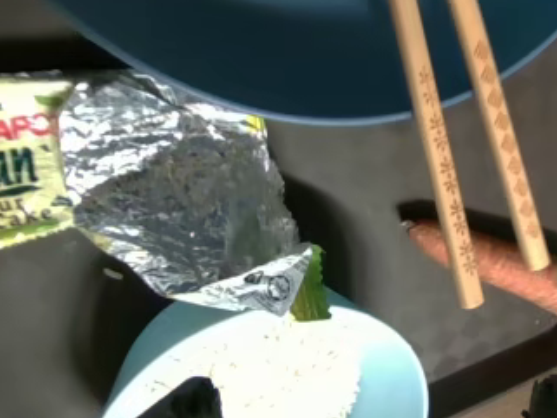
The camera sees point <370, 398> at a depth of 238 mm.
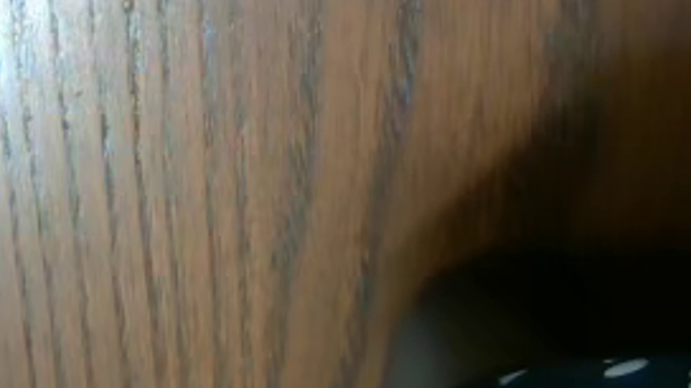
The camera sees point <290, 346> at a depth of 138 mm.
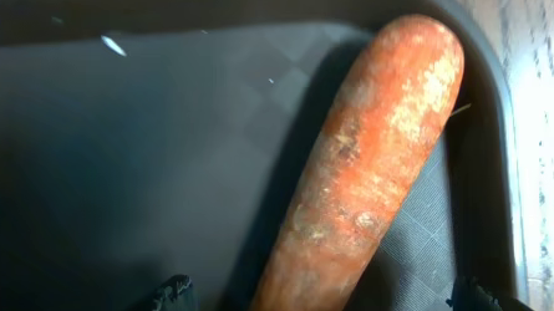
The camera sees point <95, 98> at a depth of 120 mm.
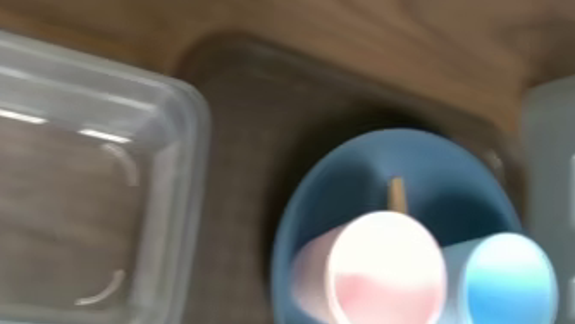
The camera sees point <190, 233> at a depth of 269 mm.
